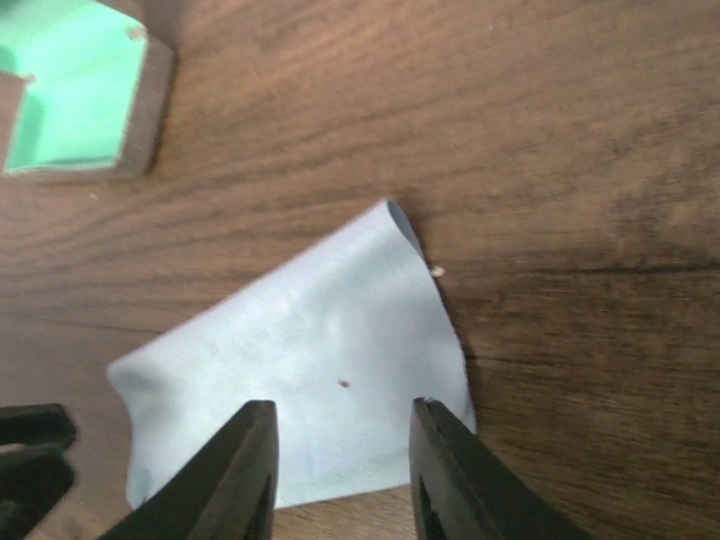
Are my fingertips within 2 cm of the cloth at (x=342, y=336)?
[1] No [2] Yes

1

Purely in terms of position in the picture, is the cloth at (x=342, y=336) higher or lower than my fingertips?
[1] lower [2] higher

2

